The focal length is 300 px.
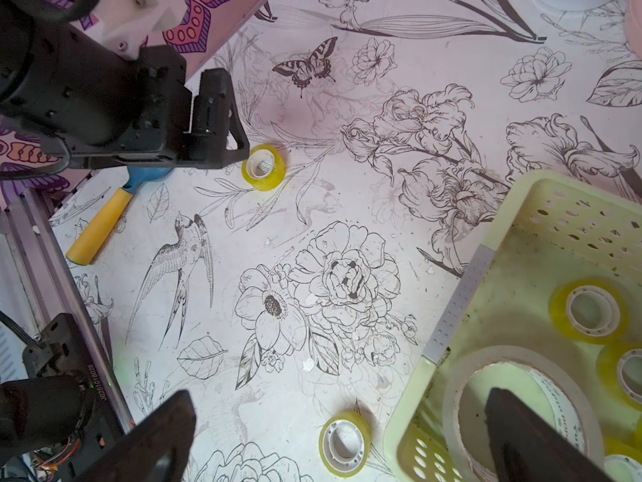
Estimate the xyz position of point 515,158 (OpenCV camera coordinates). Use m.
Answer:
(0.192, -0.076, 0.287)

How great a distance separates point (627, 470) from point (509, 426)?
22.2 cm

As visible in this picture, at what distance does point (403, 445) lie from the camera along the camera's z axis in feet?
0.669

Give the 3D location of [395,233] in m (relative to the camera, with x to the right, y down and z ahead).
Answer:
(0.076, -0.008, 0.305)

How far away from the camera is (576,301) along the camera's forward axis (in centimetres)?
24.0

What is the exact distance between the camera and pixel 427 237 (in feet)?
0.966

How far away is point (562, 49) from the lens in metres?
0.299

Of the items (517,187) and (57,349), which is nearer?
(517,187)

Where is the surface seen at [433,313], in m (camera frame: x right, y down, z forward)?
(0.104, 0.062, 0.275)

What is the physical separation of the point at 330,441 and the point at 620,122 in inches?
14.89

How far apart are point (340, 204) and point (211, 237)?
159 millimetres

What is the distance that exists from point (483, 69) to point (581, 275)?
8.67 inches

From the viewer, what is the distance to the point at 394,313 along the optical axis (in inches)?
11.26

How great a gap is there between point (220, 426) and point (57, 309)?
10.69 inches

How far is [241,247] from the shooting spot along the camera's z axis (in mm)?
355

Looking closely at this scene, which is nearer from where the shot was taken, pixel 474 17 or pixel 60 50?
pixel 60 50

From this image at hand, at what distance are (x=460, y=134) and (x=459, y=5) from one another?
16.3 centimetres

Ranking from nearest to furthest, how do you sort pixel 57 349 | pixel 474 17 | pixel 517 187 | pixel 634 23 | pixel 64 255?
pixel 517 187 < pixel 634 23 < pixel 474 17 < pixel 57 349 < pixel 64 255

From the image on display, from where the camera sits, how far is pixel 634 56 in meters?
0.275

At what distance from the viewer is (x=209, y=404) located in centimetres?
32.0

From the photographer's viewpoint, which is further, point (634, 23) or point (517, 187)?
point (634, 23)

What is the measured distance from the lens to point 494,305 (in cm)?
25.9

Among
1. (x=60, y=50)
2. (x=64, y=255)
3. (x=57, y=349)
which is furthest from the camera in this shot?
(x=64, y=255)
